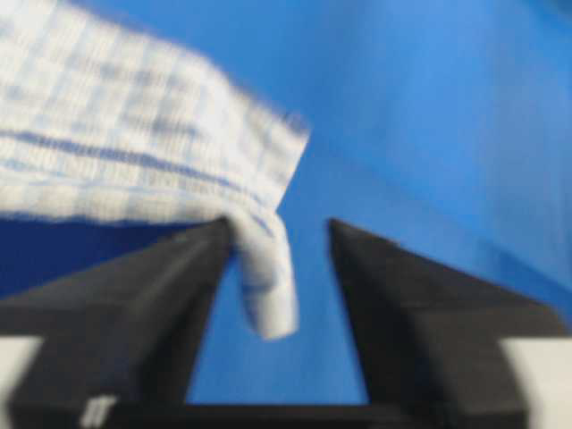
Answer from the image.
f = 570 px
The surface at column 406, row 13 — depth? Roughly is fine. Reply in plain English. Along the camera's viewing axis, the surface at column 406, row 13 is 38 centimeters out.
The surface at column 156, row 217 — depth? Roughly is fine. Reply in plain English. Along the camera's viewing axis, the surface at column 156, row 217 is 20 centimeters out.
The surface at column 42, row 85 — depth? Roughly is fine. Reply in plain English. Along the camera's viewing axis, the surface at column 42, row 85 is 21 centimeters out.
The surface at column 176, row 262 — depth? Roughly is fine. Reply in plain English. Along the camera's viewing axis, the surface at column 176, row 262 is 11 centimeters out.
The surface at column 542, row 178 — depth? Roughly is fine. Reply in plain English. Along the camera's viewing axis, the surface at column 542, row 178 is 39 centimeters out.
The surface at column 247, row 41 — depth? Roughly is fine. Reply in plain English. Along the camera's viewing axis, the surface at column 247, row 41 is 29 centimeters out.
